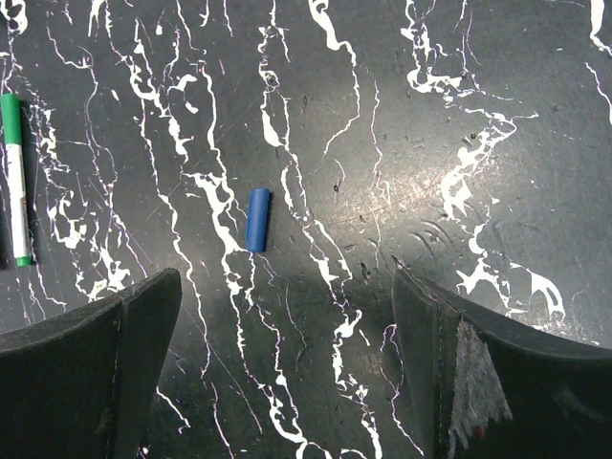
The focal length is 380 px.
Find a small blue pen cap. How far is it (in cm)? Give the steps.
Location: (260, 195)
Endpoints: (254, 252), (260, 188)
Apparent size = sqrt((260 - 254)**2 + (252 - 188)**2) = 64 px
True size ~ 4.2 cm
Distance from the camera = focal length * true size / apparent size = 380 * 4.2 / 64 = 24.9 cm
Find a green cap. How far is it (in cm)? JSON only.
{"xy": [11, 115], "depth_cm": 30.4}
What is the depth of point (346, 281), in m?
0.238
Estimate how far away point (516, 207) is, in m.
0.214
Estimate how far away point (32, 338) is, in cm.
7.8
